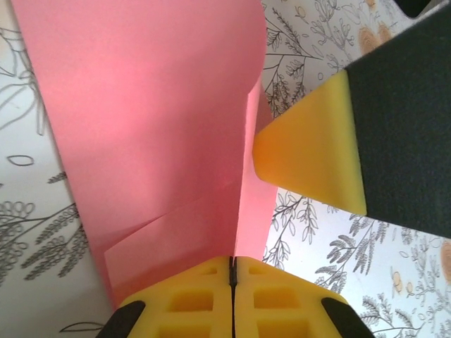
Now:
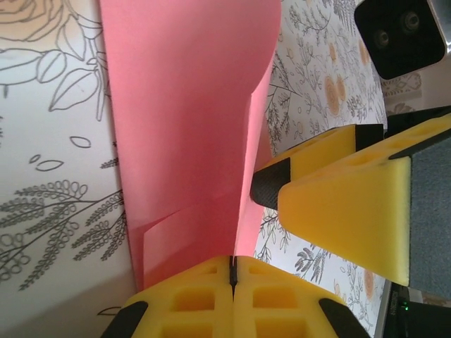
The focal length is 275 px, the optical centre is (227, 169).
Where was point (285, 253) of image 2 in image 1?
[310, 245]
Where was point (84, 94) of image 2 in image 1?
[19, 110]
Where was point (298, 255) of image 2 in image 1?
[331, 244]
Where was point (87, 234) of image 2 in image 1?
[38, 252]
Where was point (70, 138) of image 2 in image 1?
[8, 158]
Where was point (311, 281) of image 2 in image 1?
[353, 272]
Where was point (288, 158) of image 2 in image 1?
moved
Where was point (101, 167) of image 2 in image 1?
[49, 182]
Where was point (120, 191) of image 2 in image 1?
[74, 204]
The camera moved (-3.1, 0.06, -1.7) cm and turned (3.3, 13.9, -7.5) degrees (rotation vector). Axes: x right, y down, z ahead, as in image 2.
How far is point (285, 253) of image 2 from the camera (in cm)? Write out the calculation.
In image 1: (310, 245)
Lens distortion: small
Corrected for the turn = (310, 245) rotated by (-3.3, -13.9, 7.5) degrees = (231, 265)
Disparity in x = 231 − 285 = -54 px
Pixels from centre = 231 − 227 = 4 px
Depth = (focal length × move right − pixels from centre × move ahead) ÷ disparity = (275 × (-3.1) − 4 × (-1.7)) ÷ (-54) = (-852.5 − (-6.8)) ÷ (-54) = -845.7 ÷ (-54) = 15.7 cm
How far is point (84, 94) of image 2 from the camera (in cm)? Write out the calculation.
In image 1: (19, 110)
Lens distortion: small
Corrected for the turn = (19, 110) rotated by (-3.3, -13.9, 7.5) degrees = (-95, 75)
Disparity in x = -95 − 84 = -179 px
Pixels from centre = -95 − 227 = -322 px
Depth = (focal length × move right − pixels from centre × move ahead) ÷ disparity = (275 × (-3.1) − (-322) × (-1.7)) ÷ (-179) = (-852.5 − 547.4) ÷ (-179) = -1399.9 ÷ (-179) = 7.8 cm
